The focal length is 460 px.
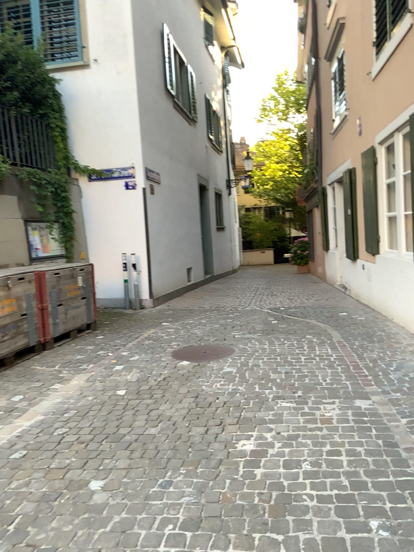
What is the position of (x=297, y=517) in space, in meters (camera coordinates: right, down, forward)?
(0.38, 1.04, 1.92)

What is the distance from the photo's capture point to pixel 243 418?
3.01 meters

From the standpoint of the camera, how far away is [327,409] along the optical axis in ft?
9.85

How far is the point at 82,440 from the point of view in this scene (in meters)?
2.91

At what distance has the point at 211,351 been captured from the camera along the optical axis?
15.8 feet

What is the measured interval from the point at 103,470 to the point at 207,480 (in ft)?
1.98

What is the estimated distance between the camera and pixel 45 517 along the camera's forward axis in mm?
2123

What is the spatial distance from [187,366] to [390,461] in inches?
92.2

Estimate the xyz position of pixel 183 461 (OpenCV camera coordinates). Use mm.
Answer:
(-124, 1045, 2504)

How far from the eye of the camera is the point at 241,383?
3.72 metres

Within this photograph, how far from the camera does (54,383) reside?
4.11 meters

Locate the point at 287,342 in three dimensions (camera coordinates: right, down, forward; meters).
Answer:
(0.87, 0.79, 4.95)

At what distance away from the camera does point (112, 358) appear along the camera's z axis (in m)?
4.85

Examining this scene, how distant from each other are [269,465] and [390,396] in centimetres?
123

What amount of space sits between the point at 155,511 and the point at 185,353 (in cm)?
270

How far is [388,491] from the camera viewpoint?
6.74 feet
